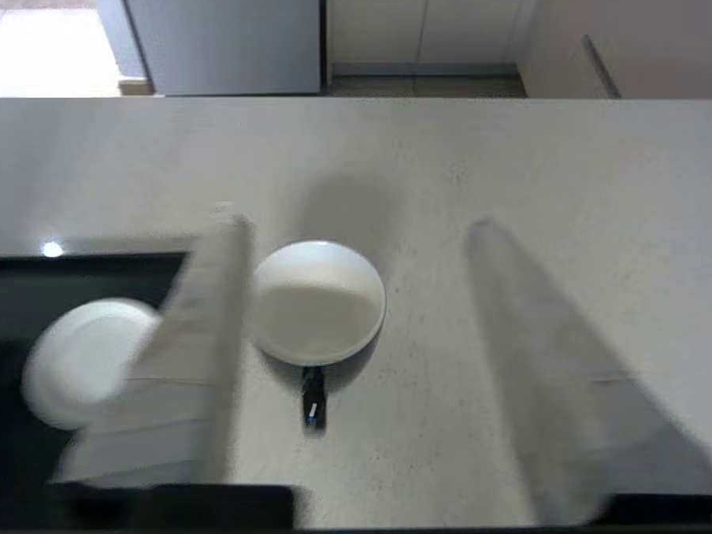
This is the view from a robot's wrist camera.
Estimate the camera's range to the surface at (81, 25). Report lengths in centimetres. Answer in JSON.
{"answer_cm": 215.7}
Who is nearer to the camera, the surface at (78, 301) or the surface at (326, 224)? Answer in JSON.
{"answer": "surface at (78, 301)"}
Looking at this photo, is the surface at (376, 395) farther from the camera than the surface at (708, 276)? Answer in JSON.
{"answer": false}
